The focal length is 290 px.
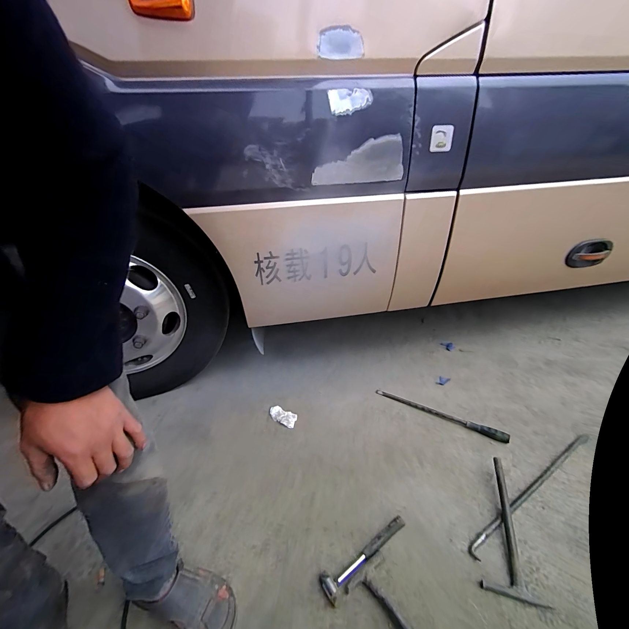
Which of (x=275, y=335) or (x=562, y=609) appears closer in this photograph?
(x=562, y=609)

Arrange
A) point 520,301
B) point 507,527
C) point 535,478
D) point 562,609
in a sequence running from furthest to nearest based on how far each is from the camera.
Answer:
point 520,301, point 535,478, point 507,527, point 562,609

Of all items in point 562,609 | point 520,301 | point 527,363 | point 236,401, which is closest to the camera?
point 562,609

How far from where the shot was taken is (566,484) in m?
0.79

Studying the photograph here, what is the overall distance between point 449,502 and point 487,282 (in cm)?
73.9

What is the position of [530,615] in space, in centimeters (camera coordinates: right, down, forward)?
(43.3, 60.2, 57.7)

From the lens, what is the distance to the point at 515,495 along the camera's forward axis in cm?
76.5

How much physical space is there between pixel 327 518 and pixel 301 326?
2.899 ft

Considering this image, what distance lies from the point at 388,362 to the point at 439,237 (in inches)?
21.72

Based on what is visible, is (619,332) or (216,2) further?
(619,332)

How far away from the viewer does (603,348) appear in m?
1.28

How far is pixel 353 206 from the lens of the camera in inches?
32.95

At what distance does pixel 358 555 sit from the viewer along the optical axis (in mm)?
668

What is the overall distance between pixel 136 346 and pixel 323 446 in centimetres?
69.4

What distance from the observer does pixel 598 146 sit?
139.7 cm

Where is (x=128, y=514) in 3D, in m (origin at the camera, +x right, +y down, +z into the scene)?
(-0.305, 0.328, 0.473)

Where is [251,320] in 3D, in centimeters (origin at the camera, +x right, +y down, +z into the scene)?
(-21.6, 2.2, 99.1)

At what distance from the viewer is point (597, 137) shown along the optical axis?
4.508ft

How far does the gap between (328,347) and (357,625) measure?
0.90 meters

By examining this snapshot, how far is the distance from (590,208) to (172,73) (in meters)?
1.26

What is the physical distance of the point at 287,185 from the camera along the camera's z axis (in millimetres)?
777

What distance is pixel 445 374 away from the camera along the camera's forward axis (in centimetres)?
118.1

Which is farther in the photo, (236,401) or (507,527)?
(236,401)
